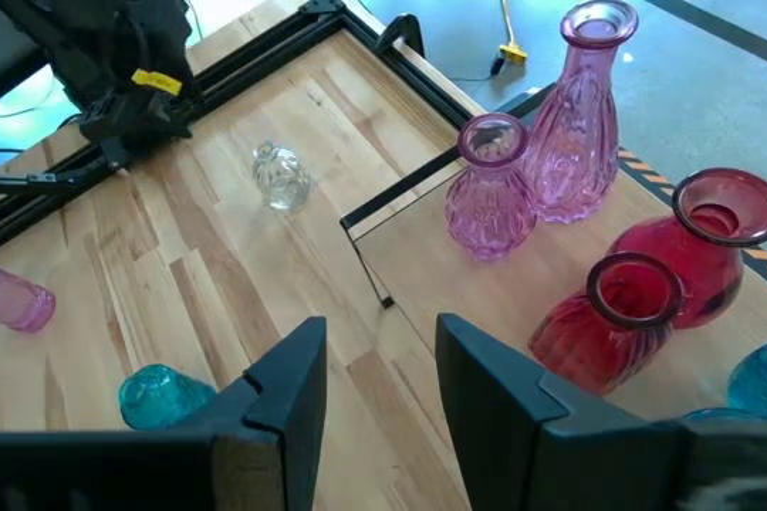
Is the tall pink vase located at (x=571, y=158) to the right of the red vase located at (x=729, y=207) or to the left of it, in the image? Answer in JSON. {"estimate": "left"}
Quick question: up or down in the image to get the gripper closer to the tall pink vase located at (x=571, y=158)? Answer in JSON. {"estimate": "up"}
